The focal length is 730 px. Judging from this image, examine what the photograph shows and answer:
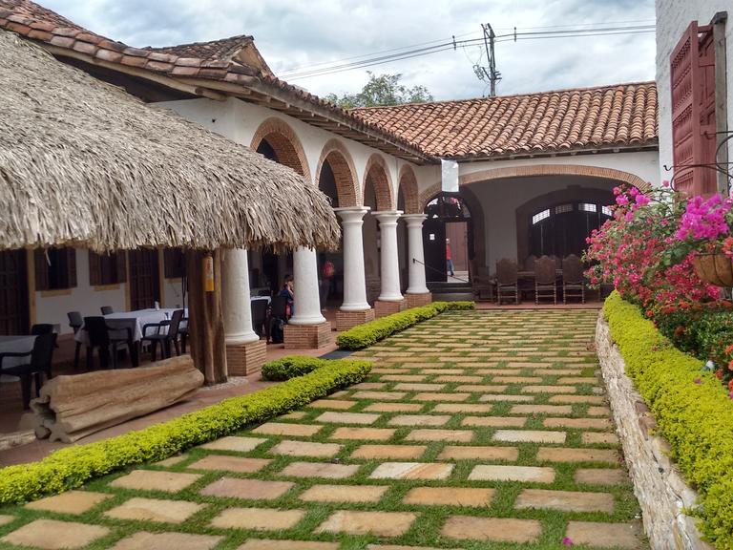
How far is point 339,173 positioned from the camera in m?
12.3

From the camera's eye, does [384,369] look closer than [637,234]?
No

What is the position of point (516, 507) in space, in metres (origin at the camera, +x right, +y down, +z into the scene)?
(0.82, 1.26, 3.94)

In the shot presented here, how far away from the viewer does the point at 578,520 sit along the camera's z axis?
12.2ft

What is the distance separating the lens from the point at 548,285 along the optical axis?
629 inches

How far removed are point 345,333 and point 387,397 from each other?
351 centimetres

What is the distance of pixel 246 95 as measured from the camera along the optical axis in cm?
841

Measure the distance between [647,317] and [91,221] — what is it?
5.03 metres

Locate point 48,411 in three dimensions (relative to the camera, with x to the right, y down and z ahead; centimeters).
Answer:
(-248, 106, 580)

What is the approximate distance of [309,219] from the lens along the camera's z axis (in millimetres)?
7705

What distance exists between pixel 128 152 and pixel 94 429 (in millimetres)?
2263

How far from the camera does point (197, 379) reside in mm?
7145

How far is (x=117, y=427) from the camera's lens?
621 centimetres

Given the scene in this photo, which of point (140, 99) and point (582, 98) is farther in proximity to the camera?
point (582, 98)

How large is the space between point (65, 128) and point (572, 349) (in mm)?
6730

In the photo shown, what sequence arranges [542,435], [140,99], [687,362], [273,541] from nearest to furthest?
1. [273,541]
2. [687,362]
3. [542,435]
4. [140,99]

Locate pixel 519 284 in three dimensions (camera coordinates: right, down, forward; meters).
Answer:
(3.52, 0.21, 16.62)

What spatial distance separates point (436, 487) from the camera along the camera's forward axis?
4346mm

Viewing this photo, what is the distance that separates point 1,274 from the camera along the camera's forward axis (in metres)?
10.8

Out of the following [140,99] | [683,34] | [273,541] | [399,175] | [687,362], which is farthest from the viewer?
[399,175]

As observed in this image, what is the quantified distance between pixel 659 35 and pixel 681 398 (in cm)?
657

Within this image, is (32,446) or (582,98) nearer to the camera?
(32,446)

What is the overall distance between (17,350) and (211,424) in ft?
9.71
